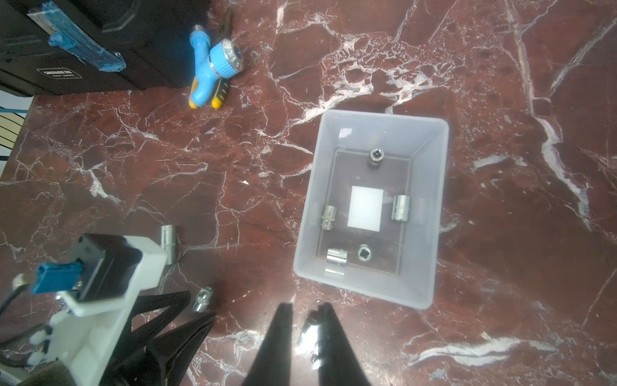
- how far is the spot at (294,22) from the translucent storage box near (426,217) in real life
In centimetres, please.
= 31.2
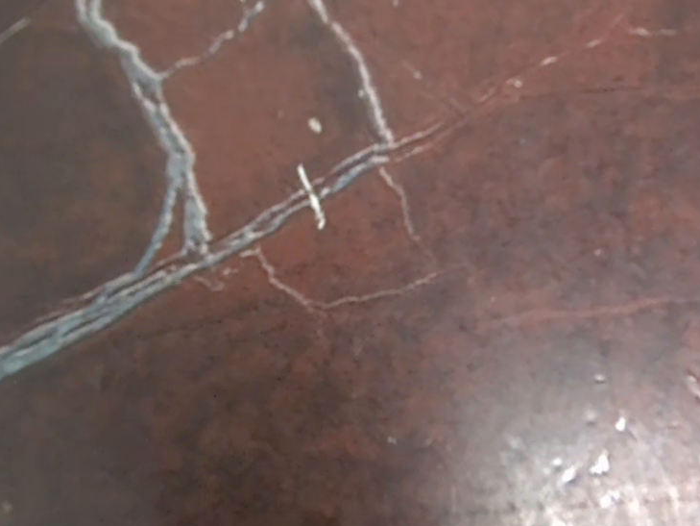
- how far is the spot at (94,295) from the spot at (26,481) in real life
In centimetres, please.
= 2.9
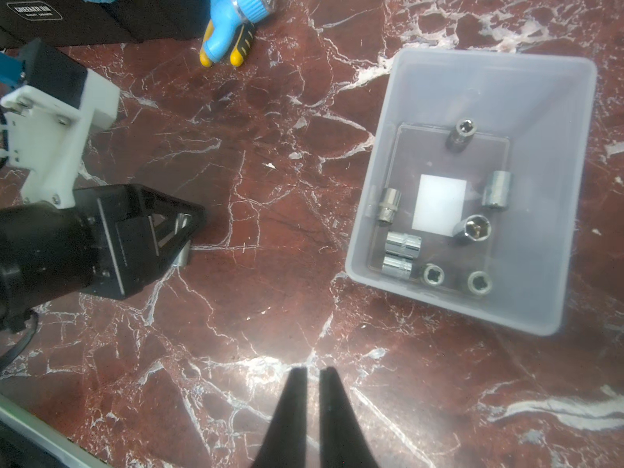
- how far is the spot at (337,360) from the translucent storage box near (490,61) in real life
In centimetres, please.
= 22.3
